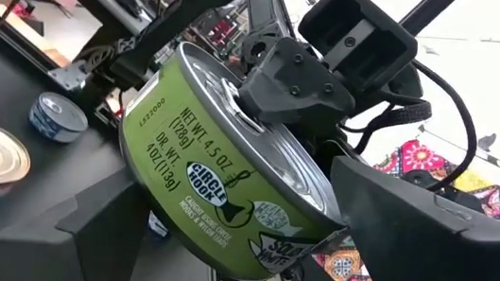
In a straight line, how far is the can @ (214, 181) from the fingertips?
Answer:
approx. 28 millimetres
